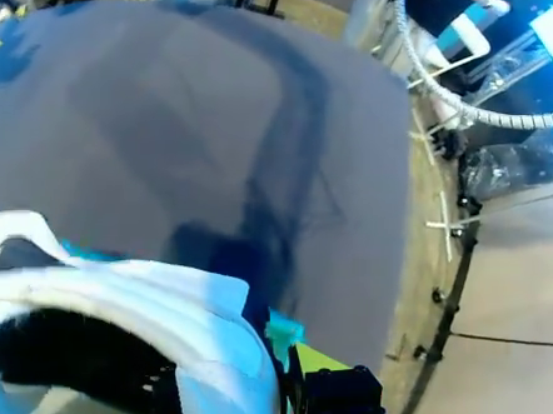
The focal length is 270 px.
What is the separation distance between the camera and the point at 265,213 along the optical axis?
417 mm

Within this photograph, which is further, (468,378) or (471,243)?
(471,243)

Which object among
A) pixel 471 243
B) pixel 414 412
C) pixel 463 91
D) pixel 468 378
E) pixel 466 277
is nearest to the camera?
pixel 468 378

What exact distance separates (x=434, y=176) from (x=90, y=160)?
1898mm

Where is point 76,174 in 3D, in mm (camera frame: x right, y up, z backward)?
(-334, 68, -353)

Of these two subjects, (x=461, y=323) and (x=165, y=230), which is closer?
(x=165, y=230)

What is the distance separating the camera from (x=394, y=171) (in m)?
0.514

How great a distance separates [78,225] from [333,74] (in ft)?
1.930

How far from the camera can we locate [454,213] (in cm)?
160.1

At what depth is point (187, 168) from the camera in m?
0.404

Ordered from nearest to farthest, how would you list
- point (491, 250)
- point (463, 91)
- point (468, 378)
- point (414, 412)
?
point (468, 378) → point (414, 412) → point (491, 250) → point (463, 91)

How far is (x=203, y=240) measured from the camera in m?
0.380

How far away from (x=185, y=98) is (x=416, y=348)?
163.8cm

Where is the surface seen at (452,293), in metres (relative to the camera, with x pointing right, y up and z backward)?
(1.165, -0.521, -1.392)

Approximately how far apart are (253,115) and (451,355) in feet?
5.174

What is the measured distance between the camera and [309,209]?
43.8 cm

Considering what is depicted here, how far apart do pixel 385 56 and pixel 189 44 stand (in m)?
0.888

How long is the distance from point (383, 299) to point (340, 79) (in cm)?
47.5

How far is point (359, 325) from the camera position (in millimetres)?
404

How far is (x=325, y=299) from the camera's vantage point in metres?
0.402

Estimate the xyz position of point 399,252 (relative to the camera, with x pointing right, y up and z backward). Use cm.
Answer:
(23.8, -8.1, -46.5)

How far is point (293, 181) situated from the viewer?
444 mm

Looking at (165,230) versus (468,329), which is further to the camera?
(468,329)
